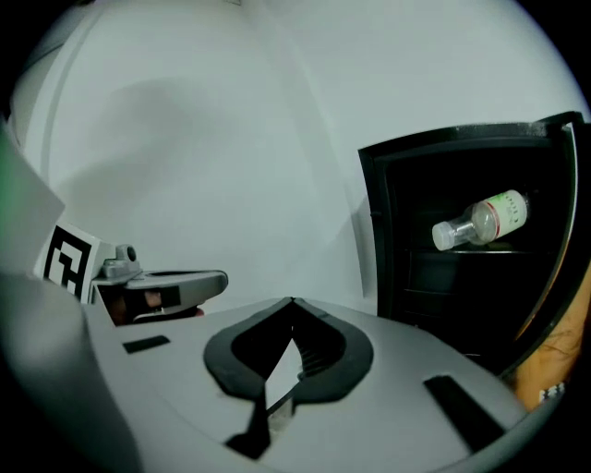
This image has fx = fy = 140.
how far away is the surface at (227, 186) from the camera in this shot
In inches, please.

15.3 in

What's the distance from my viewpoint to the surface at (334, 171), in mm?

526 mm

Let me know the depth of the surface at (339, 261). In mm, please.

694 mm

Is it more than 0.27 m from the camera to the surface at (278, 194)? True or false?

true

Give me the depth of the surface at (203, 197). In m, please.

0.342 m

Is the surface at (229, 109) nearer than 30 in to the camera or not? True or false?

true

